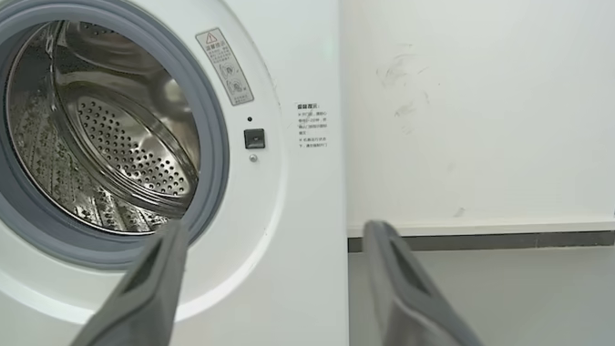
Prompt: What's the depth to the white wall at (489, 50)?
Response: ~102.7 cm.

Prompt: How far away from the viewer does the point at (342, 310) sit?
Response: ~55.1 cm.

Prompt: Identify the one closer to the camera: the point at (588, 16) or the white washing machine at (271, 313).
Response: The white washing machine at (271, 313).

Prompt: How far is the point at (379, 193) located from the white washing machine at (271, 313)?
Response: ~64.9 cm.

